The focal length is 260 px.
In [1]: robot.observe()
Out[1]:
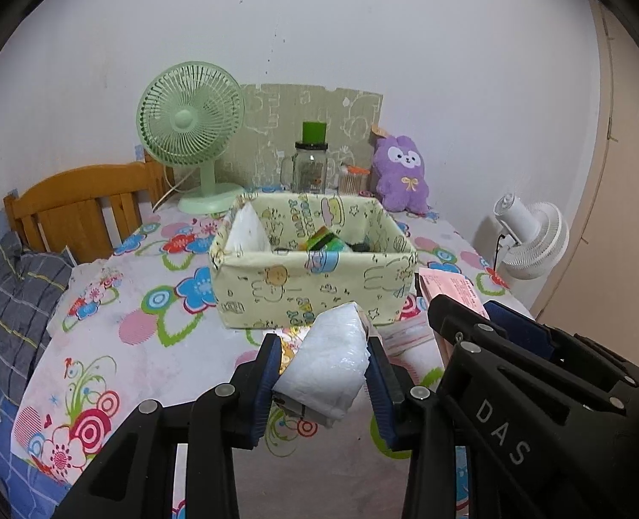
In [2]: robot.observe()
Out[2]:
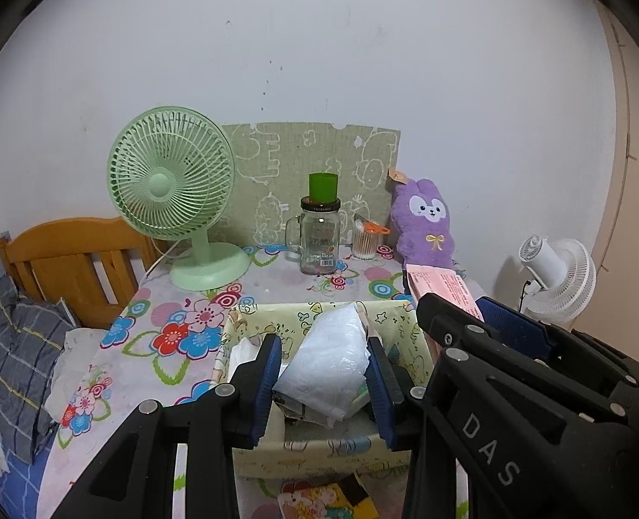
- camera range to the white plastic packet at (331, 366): 9.6 cm
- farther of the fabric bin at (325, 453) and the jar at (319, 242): the jar
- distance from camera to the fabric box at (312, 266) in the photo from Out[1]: 22.4 cm
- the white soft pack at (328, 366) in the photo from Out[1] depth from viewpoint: 9.4 cm
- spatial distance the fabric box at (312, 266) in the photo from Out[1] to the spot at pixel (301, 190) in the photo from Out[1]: 36.4 cm
